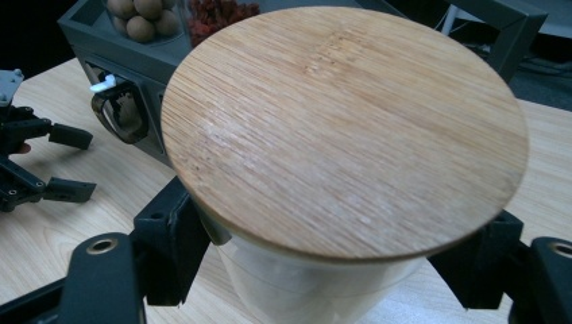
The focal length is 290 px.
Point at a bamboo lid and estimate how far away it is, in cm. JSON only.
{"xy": [344, 127], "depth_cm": 6.1}
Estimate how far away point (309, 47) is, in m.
0.08
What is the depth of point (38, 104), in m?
0.44
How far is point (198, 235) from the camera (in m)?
0.08
